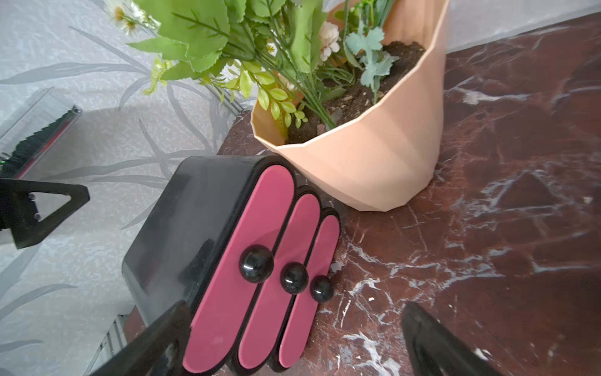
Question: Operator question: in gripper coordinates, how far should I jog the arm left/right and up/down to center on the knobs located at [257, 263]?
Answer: Left 3.2 cm, down 4.5 cm.

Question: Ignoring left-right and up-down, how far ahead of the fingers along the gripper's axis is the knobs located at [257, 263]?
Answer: 7.1 cm.

